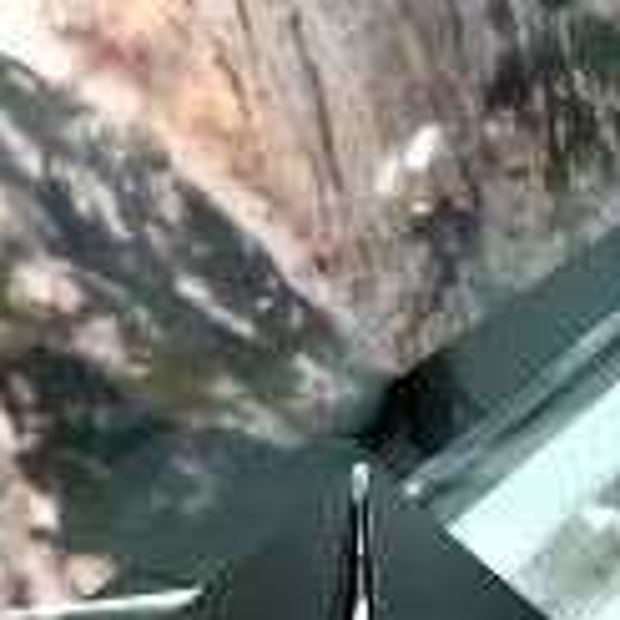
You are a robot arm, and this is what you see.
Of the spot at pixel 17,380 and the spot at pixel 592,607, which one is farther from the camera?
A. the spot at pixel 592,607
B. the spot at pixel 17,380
A. the spot at pixel 592,607
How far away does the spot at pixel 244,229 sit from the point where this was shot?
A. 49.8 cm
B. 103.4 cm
A. 49.8 cm
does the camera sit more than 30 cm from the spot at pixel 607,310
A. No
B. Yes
B. Yes
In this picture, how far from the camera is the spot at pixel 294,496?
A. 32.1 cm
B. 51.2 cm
B. 51.2 cm
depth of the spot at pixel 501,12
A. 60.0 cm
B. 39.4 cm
A. 60.0 cm
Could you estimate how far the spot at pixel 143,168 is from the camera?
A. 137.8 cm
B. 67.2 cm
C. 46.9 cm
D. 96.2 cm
C. 46.9 cm
